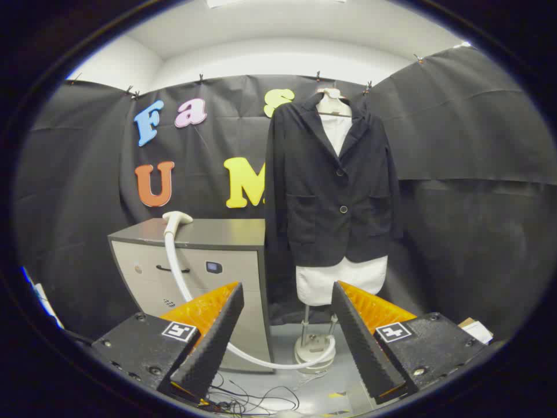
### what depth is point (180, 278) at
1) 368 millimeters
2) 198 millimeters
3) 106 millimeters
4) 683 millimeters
1

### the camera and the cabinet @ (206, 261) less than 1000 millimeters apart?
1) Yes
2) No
1

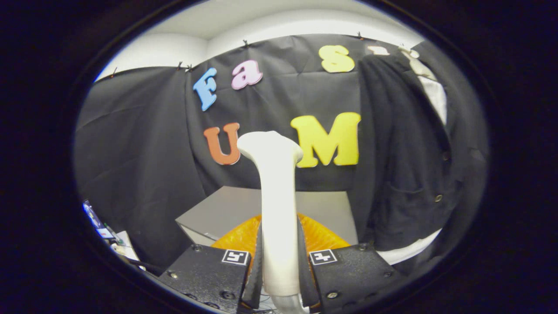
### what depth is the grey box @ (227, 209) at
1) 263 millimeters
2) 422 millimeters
2

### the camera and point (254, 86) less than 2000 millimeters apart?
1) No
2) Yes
2

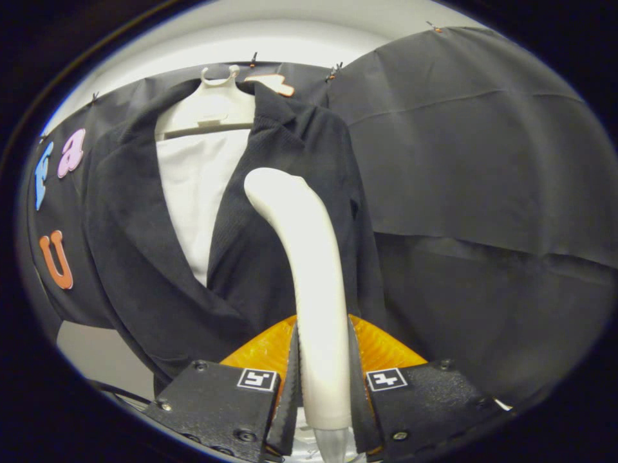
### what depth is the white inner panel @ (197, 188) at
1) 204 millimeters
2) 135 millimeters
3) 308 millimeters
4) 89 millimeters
1

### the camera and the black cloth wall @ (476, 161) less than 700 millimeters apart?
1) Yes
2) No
1

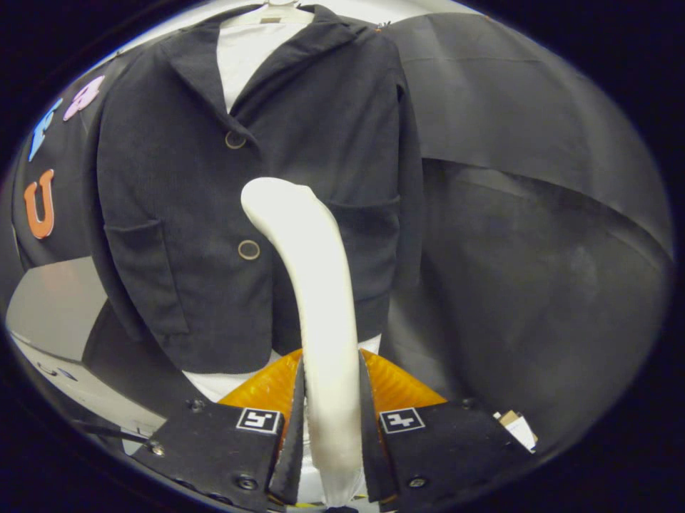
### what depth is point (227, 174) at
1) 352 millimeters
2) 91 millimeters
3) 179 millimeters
3

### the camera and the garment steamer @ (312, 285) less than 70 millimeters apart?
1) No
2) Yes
1

